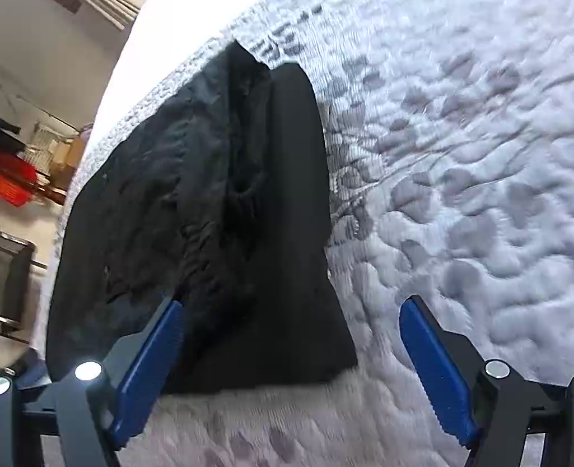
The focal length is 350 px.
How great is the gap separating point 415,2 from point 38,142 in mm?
2528

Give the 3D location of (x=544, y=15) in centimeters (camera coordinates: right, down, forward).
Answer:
(16.4, -13.4, 13.9)

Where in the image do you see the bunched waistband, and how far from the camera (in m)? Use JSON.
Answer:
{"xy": [236, 175], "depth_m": 0.160}

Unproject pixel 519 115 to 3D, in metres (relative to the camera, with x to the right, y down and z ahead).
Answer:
(0.122, -0.059, 0.142)

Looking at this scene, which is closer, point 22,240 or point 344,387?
point 344,387

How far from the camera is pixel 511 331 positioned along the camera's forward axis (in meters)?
0.121

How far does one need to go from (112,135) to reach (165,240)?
606 mm

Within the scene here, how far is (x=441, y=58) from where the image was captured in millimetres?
187

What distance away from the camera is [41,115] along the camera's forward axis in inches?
77.27

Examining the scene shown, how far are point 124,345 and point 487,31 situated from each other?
0.253m

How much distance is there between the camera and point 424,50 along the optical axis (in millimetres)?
199

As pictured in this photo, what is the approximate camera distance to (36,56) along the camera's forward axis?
1679 millimetres

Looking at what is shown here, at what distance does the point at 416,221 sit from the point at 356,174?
0.052 m

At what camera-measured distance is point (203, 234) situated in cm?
14.9

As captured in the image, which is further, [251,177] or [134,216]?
[134,216]

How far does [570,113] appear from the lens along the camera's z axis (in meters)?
0.121

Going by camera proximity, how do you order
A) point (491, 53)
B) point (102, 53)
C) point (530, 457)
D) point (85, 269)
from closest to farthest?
point (530, 457), point (491, 53), point (85, 269), point (102, 53)

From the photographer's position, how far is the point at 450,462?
12.0cm
